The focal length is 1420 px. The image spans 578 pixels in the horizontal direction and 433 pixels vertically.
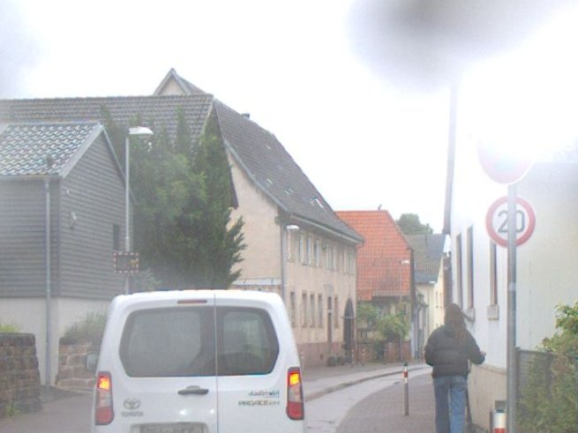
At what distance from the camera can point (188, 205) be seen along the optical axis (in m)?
44.1

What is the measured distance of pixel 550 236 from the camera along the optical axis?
57.4 feet

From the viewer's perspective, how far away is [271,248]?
65349 millimetres

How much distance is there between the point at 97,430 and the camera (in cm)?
1111

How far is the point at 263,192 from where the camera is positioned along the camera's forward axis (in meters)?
65.5

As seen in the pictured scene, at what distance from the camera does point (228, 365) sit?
36.8ft

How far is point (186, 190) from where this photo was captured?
44.0 meters

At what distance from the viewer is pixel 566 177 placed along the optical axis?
1734 centimetres
